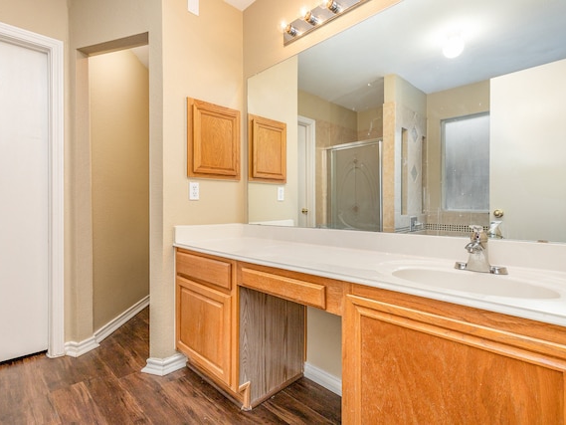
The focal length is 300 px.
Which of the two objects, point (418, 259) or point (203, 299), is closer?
point (418, 259)

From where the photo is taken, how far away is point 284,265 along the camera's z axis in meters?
1.22

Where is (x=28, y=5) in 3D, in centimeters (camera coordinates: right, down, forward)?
(-162, -132, 185)

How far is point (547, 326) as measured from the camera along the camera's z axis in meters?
0.69

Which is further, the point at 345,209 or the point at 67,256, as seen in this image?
the point at 67,256

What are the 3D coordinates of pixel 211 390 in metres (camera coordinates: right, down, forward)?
(-0.40, 1.00, 1.67)

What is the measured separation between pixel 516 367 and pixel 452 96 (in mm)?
1054

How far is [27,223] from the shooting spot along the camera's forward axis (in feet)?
6.39

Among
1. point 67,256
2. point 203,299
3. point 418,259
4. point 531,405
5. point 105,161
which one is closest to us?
point 531,405

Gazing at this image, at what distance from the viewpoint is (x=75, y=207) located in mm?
2054

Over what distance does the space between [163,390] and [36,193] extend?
60.9 inches

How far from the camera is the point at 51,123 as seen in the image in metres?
1.97

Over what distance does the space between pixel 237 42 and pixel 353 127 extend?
4.04 feet

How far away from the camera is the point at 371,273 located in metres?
1.03

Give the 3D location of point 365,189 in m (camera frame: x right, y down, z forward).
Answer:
(0.44, -0.12, 1.61)

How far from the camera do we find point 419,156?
1399mm

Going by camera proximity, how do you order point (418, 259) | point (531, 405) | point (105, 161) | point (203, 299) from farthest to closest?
point (105, 161)
point (203, 299)
point (418, 259)
point (531, 405)

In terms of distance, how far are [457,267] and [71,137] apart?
2.44 meters

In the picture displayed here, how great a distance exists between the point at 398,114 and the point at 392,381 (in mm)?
1156

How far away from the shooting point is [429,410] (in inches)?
33.3

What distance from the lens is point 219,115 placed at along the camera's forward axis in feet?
6.81

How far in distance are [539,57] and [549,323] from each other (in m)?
0.98

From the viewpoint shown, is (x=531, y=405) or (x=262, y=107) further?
(x=262, y=107)
